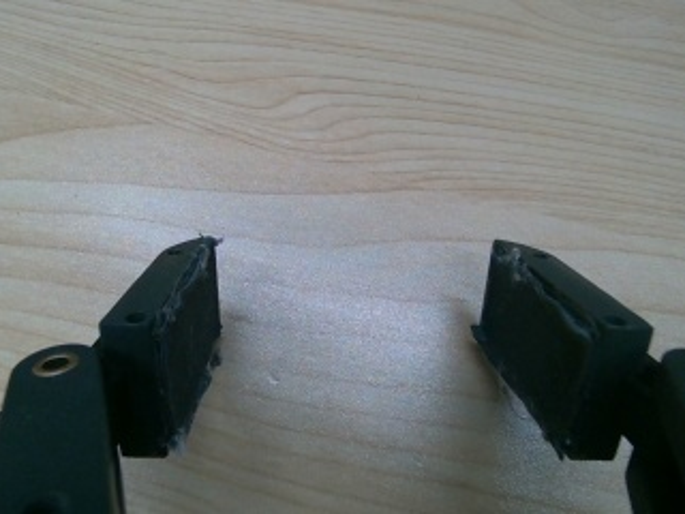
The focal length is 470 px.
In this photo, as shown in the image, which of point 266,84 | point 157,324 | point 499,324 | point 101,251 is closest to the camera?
point 157,324

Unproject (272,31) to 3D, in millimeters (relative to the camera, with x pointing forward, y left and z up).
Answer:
(154, 23, 76)

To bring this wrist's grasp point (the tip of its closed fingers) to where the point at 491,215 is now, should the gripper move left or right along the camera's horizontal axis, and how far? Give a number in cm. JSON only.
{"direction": "right", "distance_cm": 3.7}

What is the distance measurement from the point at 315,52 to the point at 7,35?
0.103 meters

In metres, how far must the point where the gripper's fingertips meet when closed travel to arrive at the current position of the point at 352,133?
0.047

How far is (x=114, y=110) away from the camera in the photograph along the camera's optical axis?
0.134m

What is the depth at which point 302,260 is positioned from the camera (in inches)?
4.50

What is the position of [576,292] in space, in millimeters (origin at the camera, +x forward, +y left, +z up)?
(73, -36, -5)

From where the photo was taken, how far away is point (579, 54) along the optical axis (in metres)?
0.157

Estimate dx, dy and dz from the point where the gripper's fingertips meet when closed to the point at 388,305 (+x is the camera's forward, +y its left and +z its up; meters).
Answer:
(-0.002, -0.009, -0.005)

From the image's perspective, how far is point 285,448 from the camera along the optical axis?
9.4cm

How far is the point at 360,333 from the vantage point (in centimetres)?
10.7

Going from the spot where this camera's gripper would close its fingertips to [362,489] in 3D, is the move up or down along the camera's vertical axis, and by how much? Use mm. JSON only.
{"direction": "down", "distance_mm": 39}

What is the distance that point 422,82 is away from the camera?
14.7 centimetres

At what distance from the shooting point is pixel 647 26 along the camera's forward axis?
6.52 inches

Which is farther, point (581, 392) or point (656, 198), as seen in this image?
point (656, 198)

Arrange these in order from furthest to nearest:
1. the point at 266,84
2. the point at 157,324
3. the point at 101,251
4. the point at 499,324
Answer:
the point at 266,84 → the point at 101,251 → the point at 499,324 → the point at 157,324

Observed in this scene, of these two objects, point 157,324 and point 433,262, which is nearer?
point 157,324

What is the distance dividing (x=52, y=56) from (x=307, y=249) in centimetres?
10.9

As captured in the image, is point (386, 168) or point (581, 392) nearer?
point (581, 392)

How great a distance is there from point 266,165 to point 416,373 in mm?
67

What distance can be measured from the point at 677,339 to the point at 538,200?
4.5 centimetres

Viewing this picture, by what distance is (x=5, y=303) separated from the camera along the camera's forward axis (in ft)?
0.342

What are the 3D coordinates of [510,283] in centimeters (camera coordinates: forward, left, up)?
(8.5, -3.0, -0.5)

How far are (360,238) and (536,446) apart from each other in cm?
6.0

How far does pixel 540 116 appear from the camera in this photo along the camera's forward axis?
142mm

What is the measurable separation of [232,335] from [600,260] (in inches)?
3.62
